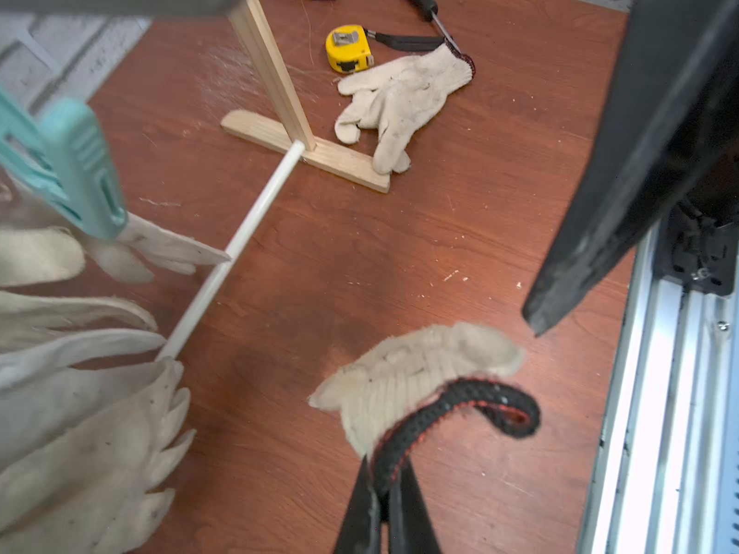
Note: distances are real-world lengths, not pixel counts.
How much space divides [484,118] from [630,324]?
27.4cm

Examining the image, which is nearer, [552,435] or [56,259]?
[56,259]

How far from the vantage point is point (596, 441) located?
10.63 inches

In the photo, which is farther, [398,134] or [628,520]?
[398,134]

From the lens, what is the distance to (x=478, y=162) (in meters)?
0.369

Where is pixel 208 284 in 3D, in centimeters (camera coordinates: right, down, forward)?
(-16.8, 0.8, 33.6)

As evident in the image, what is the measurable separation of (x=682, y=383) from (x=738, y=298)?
10.8 centimetres

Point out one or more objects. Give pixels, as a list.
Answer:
- glove [410, 364]

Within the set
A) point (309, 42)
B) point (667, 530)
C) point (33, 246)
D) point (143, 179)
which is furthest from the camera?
point (309, 42)

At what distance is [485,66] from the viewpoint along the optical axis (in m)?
0.414

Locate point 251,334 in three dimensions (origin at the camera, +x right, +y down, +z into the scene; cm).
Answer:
(-12.1, 5.6, 33.0)

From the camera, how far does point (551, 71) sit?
1.322 ft

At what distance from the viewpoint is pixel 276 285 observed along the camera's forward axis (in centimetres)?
34.4

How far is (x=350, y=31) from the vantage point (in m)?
0.424

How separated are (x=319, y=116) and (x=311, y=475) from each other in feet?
1.266

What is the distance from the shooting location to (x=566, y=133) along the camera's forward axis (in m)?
0.372

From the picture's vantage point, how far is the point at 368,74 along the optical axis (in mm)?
414

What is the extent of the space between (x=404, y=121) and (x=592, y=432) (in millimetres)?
358
